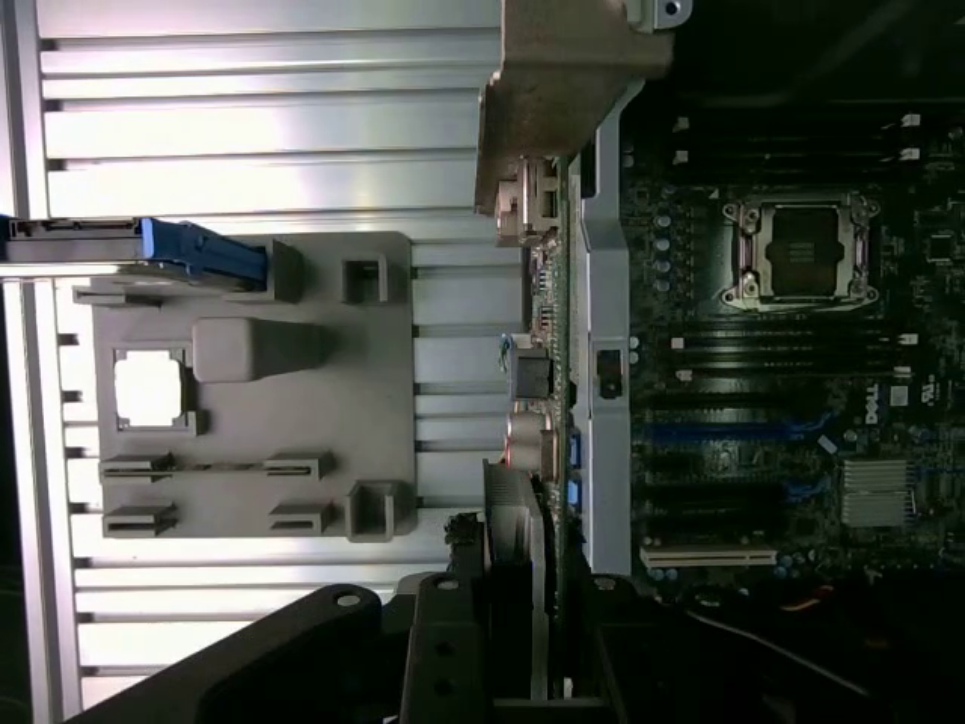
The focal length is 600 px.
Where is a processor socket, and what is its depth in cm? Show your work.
Location: (799, 242)
Endpoints: (735, 255), (868, 252)
Span in the image = sqrt((868 - 735)^2 + (255 - 252)^2) = 133 px
True span ≈ 8.6 cm
Depth = focal length * true span / span in the image = 600 * 8.6 / 133 = 38.8 cm
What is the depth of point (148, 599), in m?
0.425
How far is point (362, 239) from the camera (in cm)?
40.0
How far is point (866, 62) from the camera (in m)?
0.318
